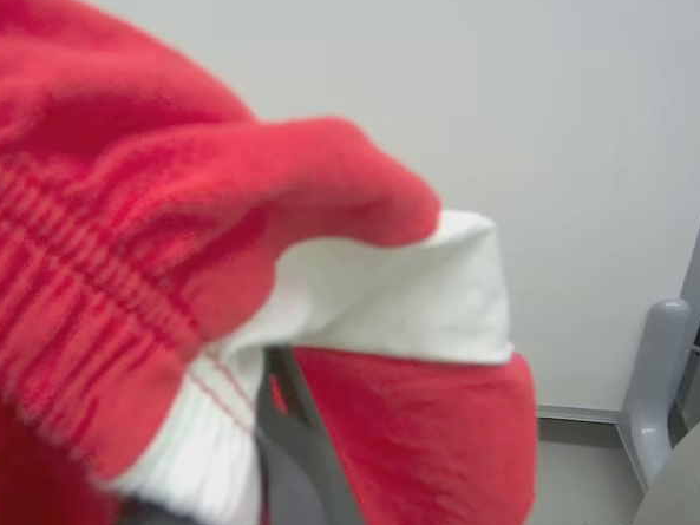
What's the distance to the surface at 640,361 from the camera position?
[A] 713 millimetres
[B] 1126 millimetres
A
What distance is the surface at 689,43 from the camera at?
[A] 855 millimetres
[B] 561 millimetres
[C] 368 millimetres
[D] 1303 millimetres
B
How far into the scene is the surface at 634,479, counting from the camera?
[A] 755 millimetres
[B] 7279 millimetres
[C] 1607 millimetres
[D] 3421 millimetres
A
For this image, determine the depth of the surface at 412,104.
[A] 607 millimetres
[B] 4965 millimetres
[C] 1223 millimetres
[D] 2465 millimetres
A
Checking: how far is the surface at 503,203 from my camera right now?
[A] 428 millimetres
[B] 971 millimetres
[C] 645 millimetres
C
